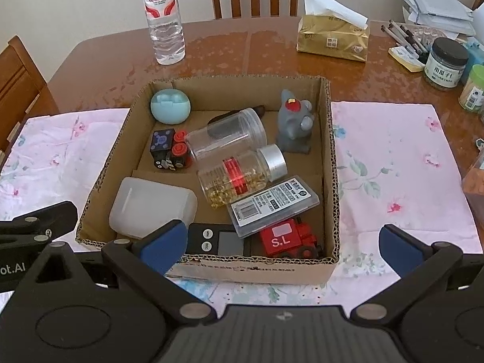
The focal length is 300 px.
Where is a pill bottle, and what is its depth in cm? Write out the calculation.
Position in the image: (241, 176)
Edges: (203, 191), (283, 156)
Size in the image = √((283 − 203)² + (191 − 156)²) = 87 px
Physical size ≈ 9.1 cm
Distance from the camera = focal length × physical size / size in the image = 300 × 9.1 / 87 = 31.4 cm
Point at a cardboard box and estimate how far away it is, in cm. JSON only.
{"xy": [331, 137], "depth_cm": 31.4}
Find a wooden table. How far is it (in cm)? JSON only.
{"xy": [270, 53], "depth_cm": 54.2}
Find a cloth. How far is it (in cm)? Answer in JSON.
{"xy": [394, 161], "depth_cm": 38.6}
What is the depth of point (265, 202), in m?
0.304
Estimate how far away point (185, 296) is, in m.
0.061
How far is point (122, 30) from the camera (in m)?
1.229
